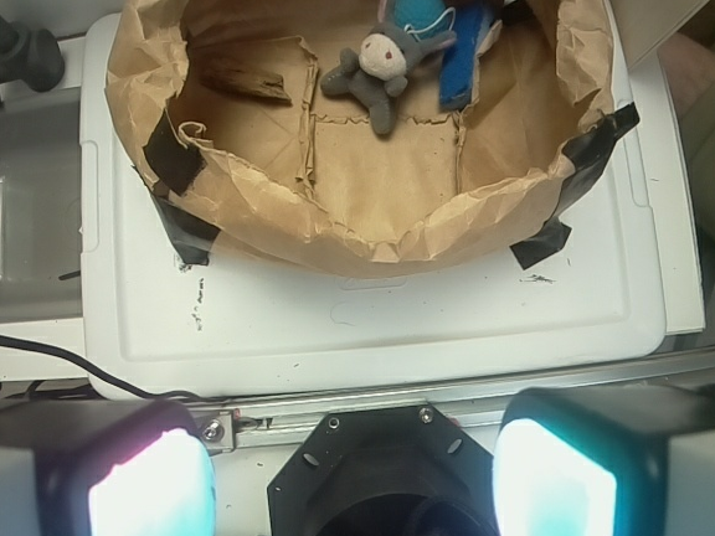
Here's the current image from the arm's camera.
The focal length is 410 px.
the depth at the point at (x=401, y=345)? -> The camera is separated from the point at (x=401, y=345) by 11.1 inches.
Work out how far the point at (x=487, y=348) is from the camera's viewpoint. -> The camera is separated from the point at (x=487, y=348) by 11.1 inches.
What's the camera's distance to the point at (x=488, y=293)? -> From the viewpoint of this photo, the point at (x=488, y=293) is 11.3 inches away.
